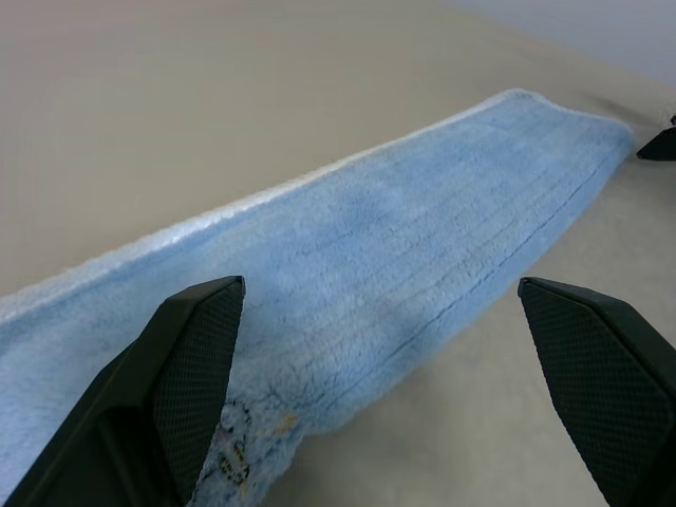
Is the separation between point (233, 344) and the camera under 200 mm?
yes
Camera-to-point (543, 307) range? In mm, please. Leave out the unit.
95
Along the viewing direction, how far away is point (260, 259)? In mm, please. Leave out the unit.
174
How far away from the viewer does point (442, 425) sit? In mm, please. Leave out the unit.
144
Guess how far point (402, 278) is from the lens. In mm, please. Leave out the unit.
181
